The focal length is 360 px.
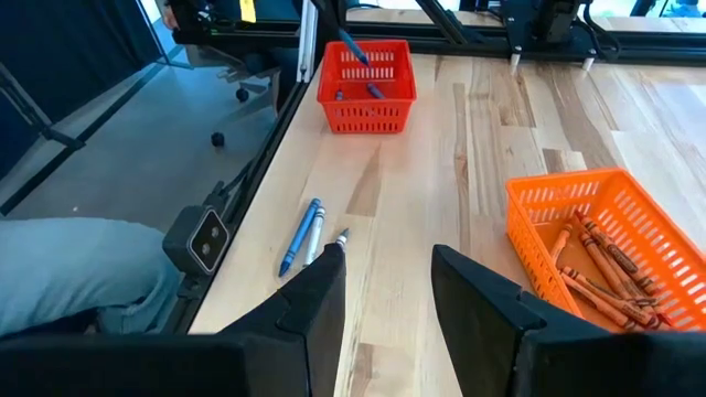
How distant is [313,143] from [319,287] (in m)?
0.38

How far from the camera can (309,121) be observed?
1.556ft

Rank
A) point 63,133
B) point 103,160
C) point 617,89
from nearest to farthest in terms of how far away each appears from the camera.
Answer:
point 617,89 → point 103,160 → point 63,133

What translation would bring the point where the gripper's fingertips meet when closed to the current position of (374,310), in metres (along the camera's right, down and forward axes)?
(0.002, 0.075, 0.188)

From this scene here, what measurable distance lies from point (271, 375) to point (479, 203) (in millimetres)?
358

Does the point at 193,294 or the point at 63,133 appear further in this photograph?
the point at 63,133

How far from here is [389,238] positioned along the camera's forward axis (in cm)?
34.5

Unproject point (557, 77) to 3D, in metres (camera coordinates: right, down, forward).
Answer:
(0.293, -0.179, 0.526)

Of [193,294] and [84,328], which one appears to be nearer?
[193,294]

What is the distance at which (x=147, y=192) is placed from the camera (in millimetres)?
1554

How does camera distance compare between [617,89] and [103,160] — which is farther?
[103,160]

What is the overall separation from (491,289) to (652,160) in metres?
0.46

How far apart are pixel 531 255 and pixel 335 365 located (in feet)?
0.82

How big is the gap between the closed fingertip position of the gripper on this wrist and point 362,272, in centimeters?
21.8

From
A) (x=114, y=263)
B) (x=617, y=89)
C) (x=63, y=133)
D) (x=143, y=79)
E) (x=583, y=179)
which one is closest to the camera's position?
(x=583, y=179)

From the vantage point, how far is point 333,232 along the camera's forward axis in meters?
0.35

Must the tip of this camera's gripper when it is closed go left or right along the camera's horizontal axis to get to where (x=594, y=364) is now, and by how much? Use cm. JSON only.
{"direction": "right", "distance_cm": 1.8}

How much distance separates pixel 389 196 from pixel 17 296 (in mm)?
615

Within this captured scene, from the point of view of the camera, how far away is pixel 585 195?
33.0 centimetres

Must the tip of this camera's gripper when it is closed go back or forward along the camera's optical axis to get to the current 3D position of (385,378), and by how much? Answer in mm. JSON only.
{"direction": "forward", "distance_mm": 153}

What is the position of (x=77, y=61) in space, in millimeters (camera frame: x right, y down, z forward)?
(-1522, -740, 1905)

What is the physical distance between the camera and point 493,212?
14.29 inches

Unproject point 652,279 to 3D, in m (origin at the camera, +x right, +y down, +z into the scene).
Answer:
(0.237, 0.066, 0.287)

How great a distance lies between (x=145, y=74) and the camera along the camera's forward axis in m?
2.26

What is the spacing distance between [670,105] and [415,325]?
472mm

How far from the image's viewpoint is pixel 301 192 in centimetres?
38.9

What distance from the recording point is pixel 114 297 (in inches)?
24.82
